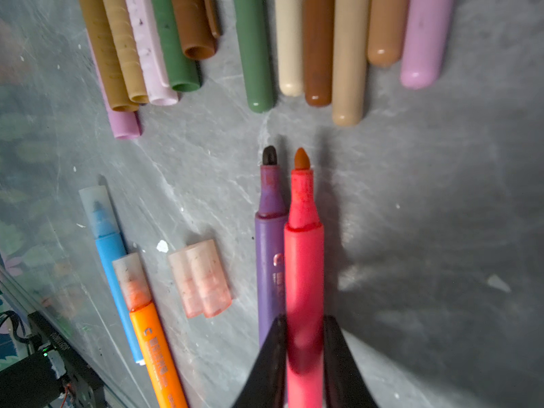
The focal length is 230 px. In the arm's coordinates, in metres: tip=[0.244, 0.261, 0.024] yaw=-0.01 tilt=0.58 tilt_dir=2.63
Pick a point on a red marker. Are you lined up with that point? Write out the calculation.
Red marker: at (303, 255)
Spot straight below the gripper: (299, 327)
Error right in the image ≈ 0.004 m
Error up in the image ≈ 0.033 m
Image right, in the arm's axes = (cos(yaw), sin(yaw)) = (cos(-0.01), sin(-0.01)) = (1.000, -0.010)
Image up, in the arm's axes = (-sin(yaw), cos(yaw)) = (0.010, 1.000)
Move = error right × image right + error up × image up = 0.004 × (1.000, -0.010) + 0.033 × (0.010, 1.000) = (0.004, 0.033) m
New position = tip + move = (0.244, 0.261) + (0.004, 0.033) = (0.248, 0.294) m
Distance to move = √(0.004² + 0.033²) = 0.033 m
Lined up (within 0.02 m)? 0.033 ≥ 0.02, so no
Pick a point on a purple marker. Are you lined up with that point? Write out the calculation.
Purple marker: at (269, 268)
Spot straight below the gripper: (299, 327)
Error right in the image ≈ -0.014 m
Error up in the image ≈ 0.022 m
Image right, in the arm's axes = (cos(yaw), sin(yaw)) = (cos(-0.01), sin(-0.01)) = (1.000, -0.010)
Image up, in the arm's axes = (-sin(yaw), cos(yaw)) = (0.010, 1.000)
Move = error right × image right + error up × image up = -0.014 × (1.000, -0.010) + 0.022 × (0.010, 1.000) = (-0.014, 0.022) m
New position = tip + move = (0.244, 0.261) + (-0.014, 0.022) = (0.230, 0.283) m
Distance to move = √((-0.014)² + 0.022²) = 0.026 m
Lined up (within 0.02 m)? 0.026 ≥ 0.02, so no
